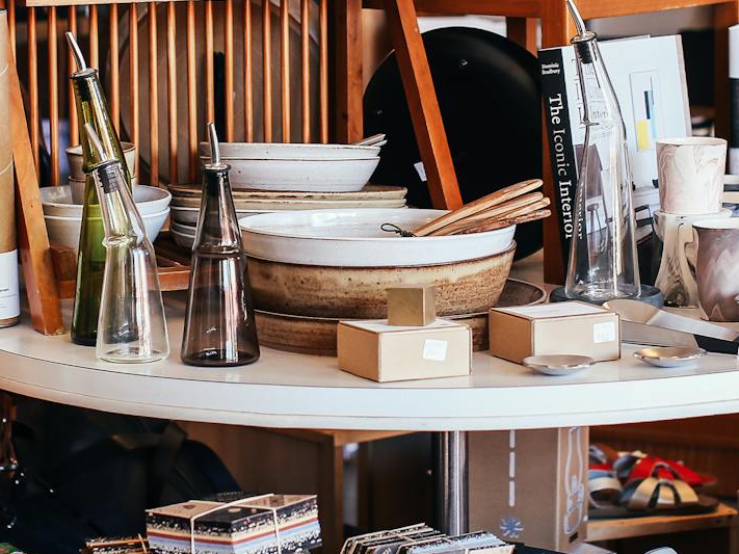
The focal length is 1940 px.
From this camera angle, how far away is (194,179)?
104 inches

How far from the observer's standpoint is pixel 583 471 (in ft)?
9.00

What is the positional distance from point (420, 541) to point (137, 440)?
73cm

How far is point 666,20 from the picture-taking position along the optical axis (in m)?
4.74

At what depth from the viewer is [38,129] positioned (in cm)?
261

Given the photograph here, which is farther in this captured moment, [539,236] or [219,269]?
[539,236]

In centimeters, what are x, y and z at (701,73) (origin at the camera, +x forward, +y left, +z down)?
(488, -84, -52)

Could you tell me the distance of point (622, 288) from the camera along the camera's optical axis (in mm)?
2398

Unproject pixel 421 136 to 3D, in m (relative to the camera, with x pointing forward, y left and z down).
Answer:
(2.59, -0.07, -0.19)

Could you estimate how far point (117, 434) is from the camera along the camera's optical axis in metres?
2.83

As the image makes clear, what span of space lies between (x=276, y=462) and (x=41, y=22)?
0.87 m

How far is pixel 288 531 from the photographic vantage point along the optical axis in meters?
2.15

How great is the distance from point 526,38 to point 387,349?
669 millimetres

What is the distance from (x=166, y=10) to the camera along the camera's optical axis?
8.68 ft

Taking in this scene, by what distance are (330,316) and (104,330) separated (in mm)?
259

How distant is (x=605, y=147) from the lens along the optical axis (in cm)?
239

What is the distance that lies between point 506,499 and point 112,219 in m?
0.74

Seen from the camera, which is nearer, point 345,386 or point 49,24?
point 345,386

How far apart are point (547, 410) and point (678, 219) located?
45cm

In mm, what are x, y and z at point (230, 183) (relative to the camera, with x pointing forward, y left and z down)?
(2224, 160, -108)
